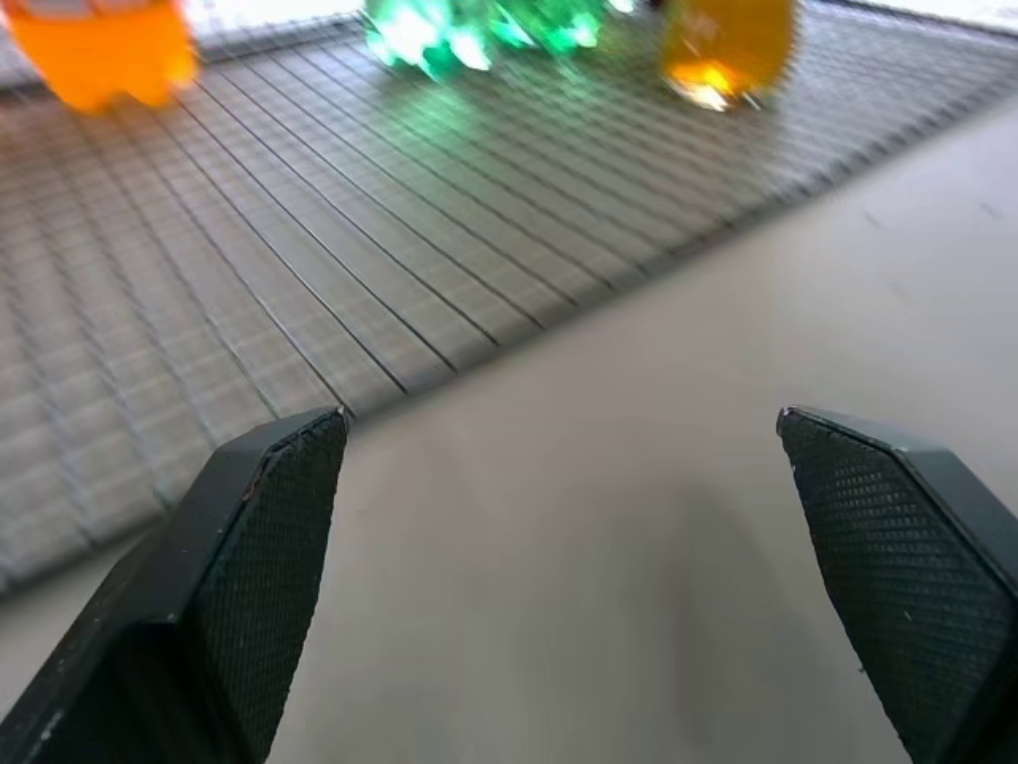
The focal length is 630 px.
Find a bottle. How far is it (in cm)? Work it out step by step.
Location: (726, 51)
Edges: (662, 55), (789, 55)
Apparent size = 789 - 662 = 127 px
Physical size ≈ 5.3 cm
Distance from the camera = focal length × physical size / apparent size = 630 × 5.3 / 127 = 26.3 cm
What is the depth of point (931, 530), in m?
0.066
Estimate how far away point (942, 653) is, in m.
0.064
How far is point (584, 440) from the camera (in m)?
0.136
